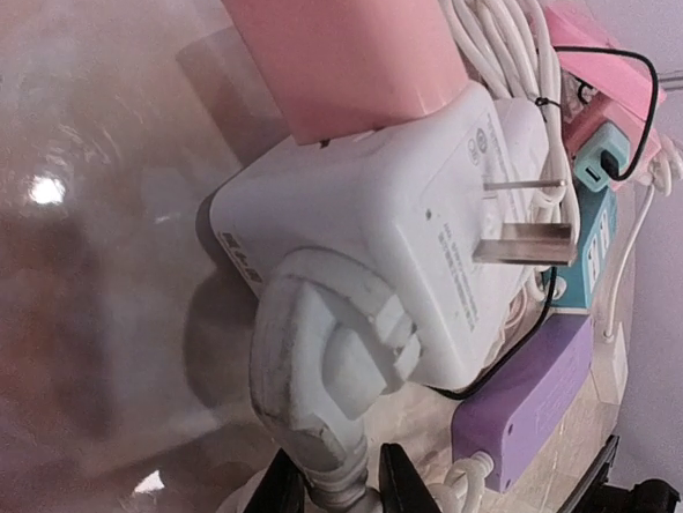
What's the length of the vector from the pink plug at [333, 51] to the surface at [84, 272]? 3.0 inches
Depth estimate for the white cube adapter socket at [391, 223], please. 2.6 inches
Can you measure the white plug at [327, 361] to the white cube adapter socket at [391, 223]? 1.0 inches
